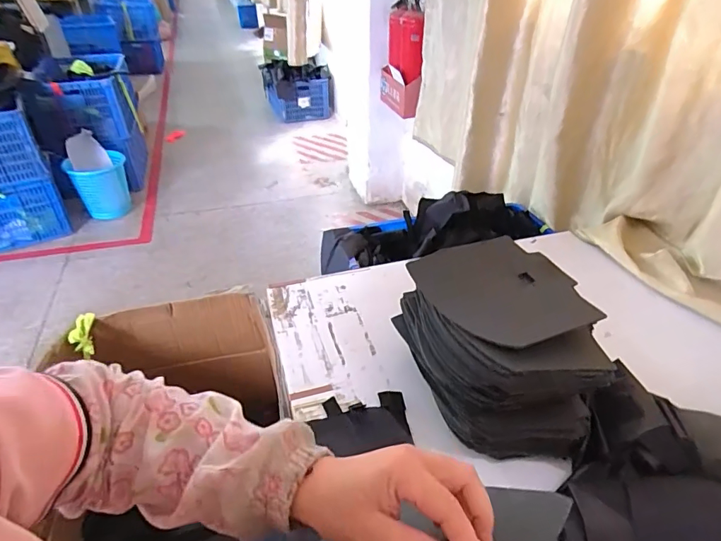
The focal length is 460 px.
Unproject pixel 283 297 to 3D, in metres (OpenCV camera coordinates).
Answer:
(-0.137, 0.049, 0.841)

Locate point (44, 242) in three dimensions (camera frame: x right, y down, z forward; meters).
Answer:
(-1.409, -0.126, 2.166)

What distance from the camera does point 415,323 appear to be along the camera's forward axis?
63.6 cm

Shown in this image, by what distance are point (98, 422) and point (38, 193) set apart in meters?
2.166

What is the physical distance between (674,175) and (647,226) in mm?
134

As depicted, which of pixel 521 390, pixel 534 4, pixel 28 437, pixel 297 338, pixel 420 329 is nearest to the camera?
pixel 28 437

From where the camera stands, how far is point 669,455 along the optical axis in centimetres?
53.9

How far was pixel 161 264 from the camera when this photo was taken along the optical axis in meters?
2.072

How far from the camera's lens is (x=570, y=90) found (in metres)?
1.108

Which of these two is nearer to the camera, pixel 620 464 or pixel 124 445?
pixel 124 445

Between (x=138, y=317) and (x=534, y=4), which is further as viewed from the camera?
(x=534, y=4)

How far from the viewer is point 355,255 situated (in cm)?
117.5

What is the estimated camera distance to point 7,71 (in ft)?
7.063

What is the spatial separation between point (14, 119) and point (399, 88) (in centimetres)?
151.5

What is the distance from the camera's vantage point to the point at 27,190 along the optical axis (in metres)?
2.060

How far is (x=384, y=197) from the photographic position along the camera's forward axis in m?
2.450

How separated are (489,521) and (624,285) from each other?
2.380 ft

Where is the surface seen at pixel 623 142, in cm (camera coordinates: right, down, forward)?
(62.2, -30.1, 103.5)

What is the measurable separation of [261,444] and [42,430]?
0.436 ft

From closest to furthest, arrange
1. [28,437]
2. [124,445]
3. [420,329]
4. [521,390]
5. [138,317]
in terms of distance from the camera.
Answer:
[28,437] → [124,445] → [521,390] → [420,329] → [138,317]

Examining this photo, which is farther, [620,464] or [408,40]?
[408,40]

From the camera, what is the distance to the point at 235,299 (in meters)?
1.059

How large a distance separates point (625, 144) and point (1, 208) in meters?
2.325
